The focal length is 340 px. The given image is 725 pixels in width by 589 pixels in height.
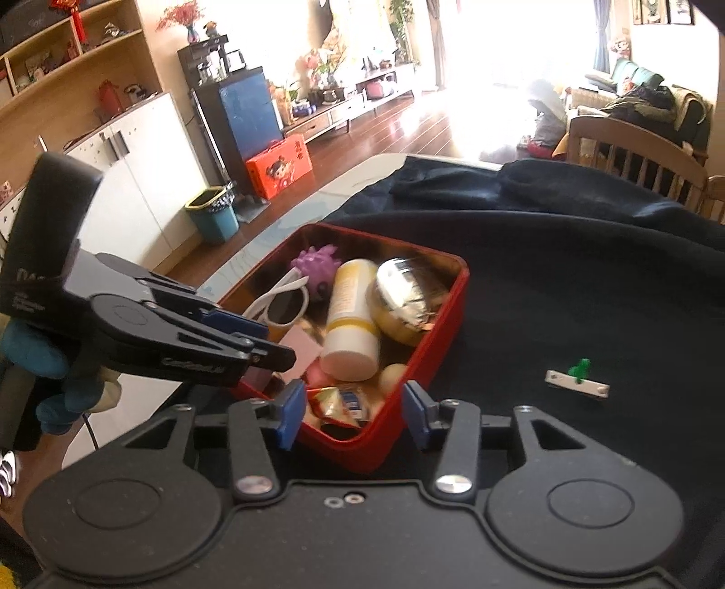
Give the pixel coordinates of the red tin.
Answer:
(410, 358)

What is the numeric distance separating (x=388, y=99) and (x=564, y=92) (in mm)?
1923

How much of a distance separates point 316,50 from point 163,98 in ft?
5.789

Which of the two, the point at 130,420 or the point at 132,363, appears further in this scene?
the point at 130,420

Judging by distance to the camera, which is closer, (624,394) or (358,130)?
(624,394)

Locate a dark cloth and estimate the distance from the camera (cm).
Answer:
[589, 281], 29.4 cm

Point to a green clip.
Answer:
[578,378]

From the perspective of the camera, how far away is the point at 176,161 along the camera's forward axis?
162.6 cm

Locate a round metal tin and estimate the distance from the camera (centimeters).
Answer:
[408,299], 26.0 centimeters

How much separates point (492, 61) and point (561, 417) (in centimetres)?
463.8

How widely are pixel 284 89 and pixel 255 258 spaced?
247.7cm

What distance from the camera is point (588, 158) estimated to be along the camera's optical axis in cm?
134.6

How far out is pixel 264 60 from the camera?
2.120m

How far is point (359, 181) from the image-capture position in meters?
0.530

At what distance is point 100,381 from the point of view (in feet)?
0.493

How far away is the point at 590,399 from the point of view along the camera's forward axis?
0.223 m

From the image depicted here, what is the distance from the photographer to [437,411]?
10.0cm

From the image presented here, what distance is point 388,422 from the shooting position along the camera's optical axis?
203 millimetres

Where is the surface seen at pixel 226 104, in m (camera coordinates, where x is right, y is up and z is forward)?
(-0.804, 1.270, 1.692)

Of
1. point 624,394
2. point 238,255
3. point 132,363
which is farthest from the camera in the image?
point 238,255

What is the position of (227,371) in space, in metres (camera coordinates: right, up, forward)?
(-0.065, -0.031, 0.159)
